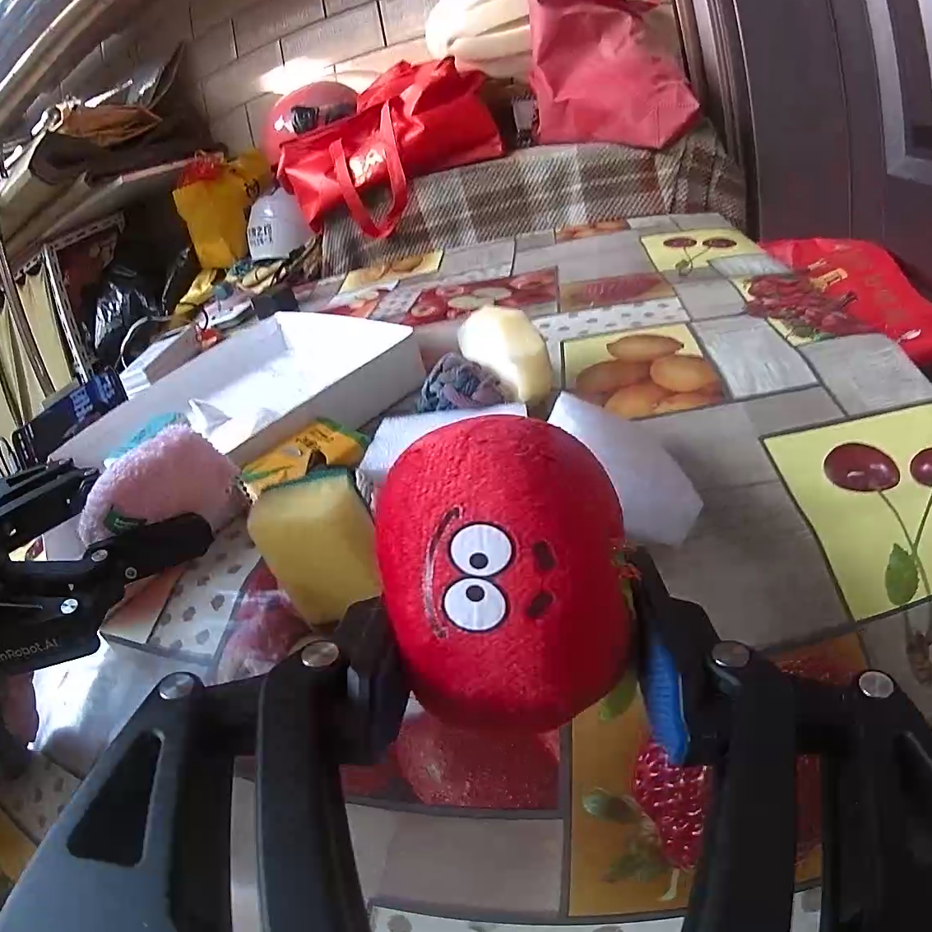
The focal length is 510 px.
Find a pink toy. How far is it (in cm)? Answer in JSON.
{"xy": [172, 472], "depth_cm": 15.9}
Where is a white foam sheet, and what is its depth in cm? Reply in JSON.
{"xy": [661, 502], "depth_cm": 16.6}
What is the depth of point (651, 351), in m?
0.347
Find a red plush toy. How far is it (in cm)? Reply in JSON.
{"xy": [497, 517], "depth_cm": 8.3}
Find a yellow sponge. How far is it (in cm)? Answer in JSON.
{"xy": [309, 528], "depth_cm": 16.7}
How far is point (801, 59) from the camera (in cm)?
55.5
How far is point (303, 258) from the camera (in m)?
0.935
